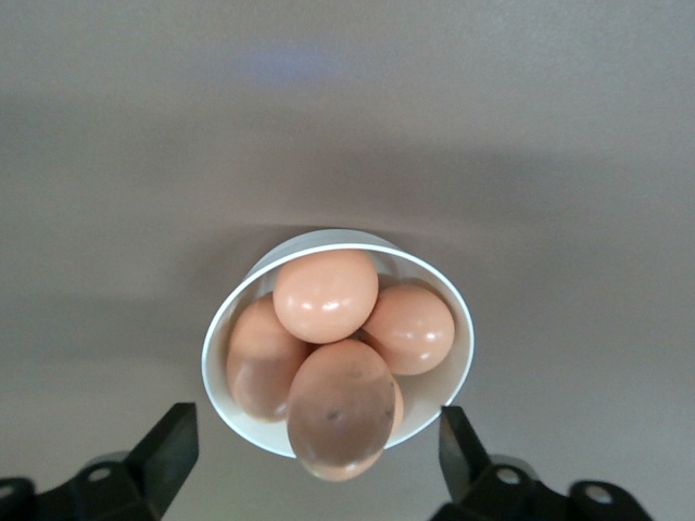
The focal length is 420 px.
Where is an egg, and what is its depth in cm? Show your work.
Position in the image: (327, 290)
Edge pixels: (274, 307), (378, 287)
Size in the image = √((378 − 274)² + (307 − 287)²) = 106 px
Real size ≈ 4.2 cm
Distance from the camera = focal length × real size ÷ size in the image = 420 × 4.2 ÷ 106 = 16.6 cm
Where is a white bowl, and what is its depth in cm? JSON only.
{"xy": [432, 390], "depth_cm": 20.3}
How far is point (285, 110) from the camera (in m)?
0.174
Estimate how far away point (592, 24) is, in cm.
17.6
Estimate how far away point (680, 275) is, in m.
0.244
